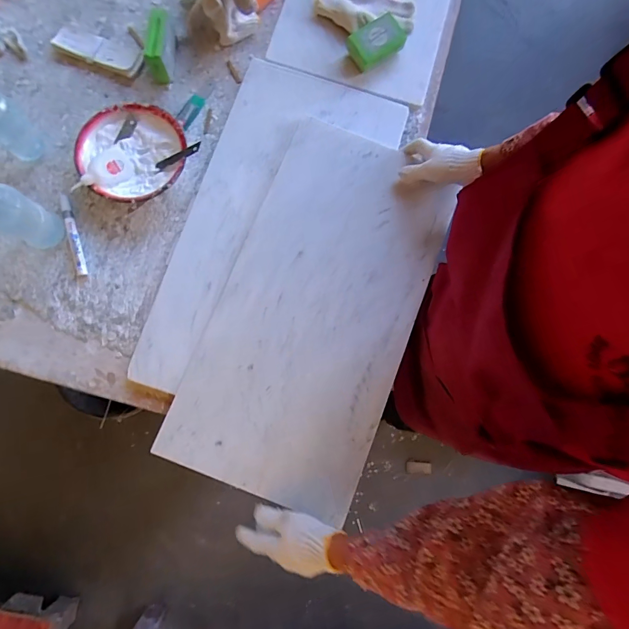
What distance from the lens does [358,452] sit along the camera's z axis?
1.796 feet

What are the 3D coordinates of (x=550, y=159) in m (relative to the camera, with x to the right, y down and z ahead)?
(0.181, -0.118, 0.271)

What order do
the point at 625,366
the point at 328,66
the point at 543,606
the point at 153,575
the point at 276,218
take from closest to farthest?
the point at 625,366
the point at 543,606
the point at 276,218
the point at 328,66
the point at 153,575

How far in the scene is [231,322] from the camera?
22.20 inches

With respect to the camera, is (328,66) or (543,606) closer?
(543,606)

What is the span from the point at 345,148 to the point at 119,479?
136.2 cm

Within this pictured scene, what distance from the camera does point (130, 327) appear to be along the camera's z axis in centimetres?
58.2

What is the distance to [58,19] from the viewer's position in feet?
2.273

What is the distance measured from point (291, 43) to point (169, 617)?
5.480 ft

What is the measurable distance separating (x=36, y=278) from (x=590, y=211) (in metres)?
0.731

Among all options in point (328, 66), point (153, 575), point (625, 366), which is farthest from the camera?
point (153, 575)

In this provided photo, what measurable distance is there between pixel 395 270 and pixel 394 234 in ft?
0.214

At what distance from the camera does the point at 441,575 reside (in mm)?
348

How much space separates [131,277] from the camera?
0.593m

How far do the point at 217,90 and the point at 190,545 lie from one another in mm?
1390

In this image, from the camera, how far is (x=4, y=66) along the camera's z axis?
662mm

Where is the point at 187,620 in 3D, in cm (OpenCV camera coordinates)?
(-42.2, 101.5, 117.6)

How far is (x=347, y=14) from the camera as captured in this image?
660 millimetres

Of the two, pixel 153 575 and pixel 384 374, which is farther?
pixel 153 575

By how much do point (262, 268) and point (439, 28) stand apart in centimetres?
59.2

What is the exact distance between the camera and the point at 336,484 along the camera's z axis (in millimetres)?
537

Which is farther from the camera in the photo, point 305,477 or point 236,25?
point 236,25

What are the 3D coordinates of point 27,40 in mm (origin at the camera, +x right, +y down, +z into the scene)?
(-549, -523, 677)
